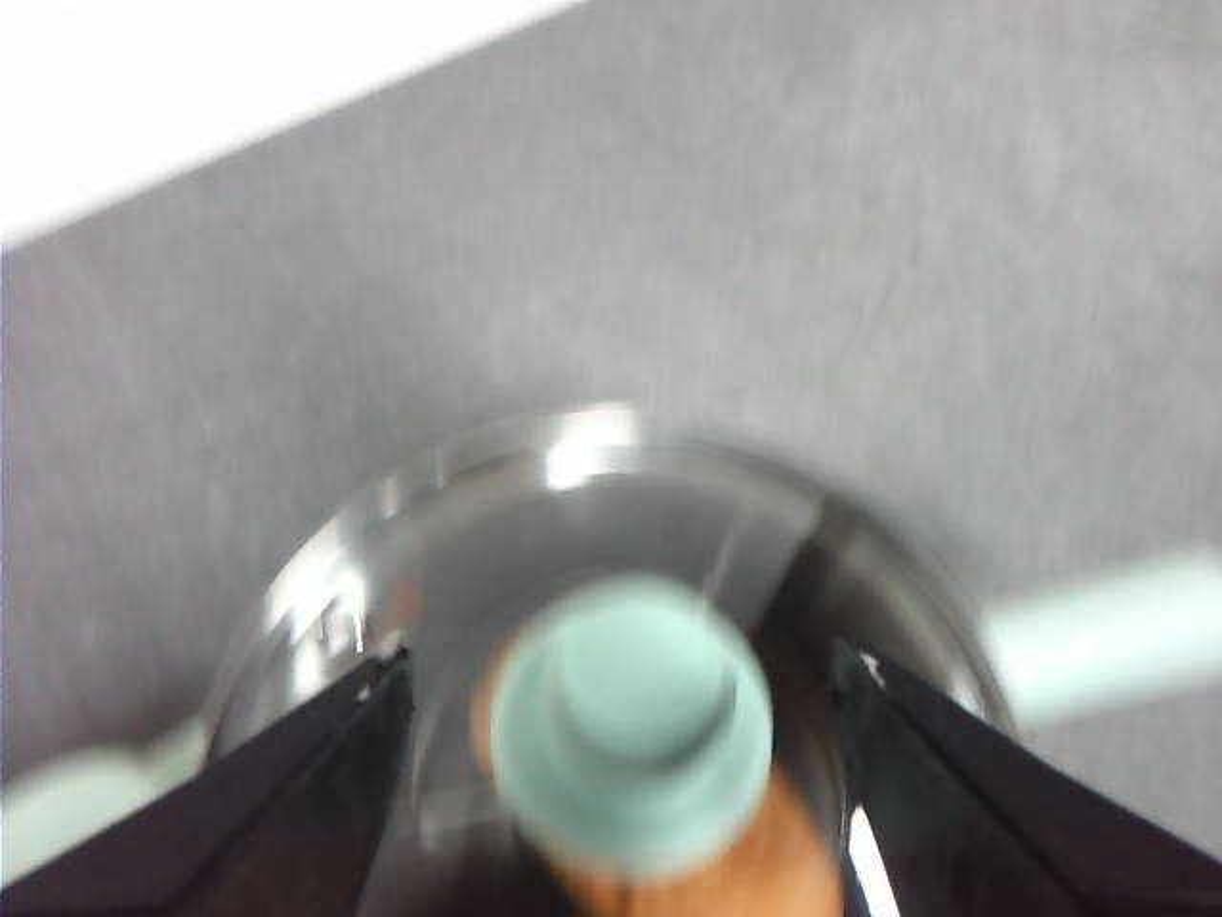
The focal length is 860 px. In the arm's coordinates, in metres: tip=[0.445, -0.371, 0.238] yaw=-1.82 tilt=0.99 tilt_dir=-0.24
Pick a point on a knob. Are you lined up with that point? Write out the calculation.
Knob: pixel (631, 723)
Where the gripper would land if lowered vertically: (633, 699)
Gap right in the image ≈ 0.000 m
Gap up in the image ≈ -0.003 m
Image right, in the arm's axes = (cos(yaw), sin(yaw)) = (cos(-1.82), sin(-1.82)) = (-0.247, -0.969)
Image up, in the arm's axes = (-sin(yaw), cos(yaw)) = (0.969, -0.247)
Move = gap right × image right + gap up × image up = 0.000 × (-0.247, -0.969) + (-0.003) × (0.969, -0.247) = (-0.003, 0.001) m
Goal = tip + move = (0.445, -0.371) + (-0.003, 0.001) = (0.442, -0.370) m
Distance to move = √((-0.003)² + 0.001²) = 0.003 m
Lined up (within 0.02 m)? 0.003 < 0.02, so yes
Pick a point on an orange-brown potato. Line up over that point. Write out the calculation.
Orange-brown potato: pixel (736, 866)
Where the gripper would land if lowered vertically: (633, 699)
Gap right in the image ≈ 0.019 m
Gap up in the image ≈ -0.012 m
Image right, in the arm's axes = (cos(yaw), sin(yaw)) = (cos(-1.82), sin(-1.82)) = (-0.247, -0.969)
Image up, in the arm's axes = (-sin(yaw), cos(yaw)) = (0.969, -0.247)
Move = gap right × image right + gap up × image up = 0.019 × (-0.247, -0.969) + (-0.012) × (0.969, -0.247) = (-0.016, -0.015) m
Goal = tip + move = (0.445, -0.371) + (-0.016, -0.015) = (0.429, -0.386) m
Distance to move = √((-0.016)² + (-0.015)²) = 0.022 m
Lined up before moving (within 0.02 m)? 0.022 ≥ 0.02, so no
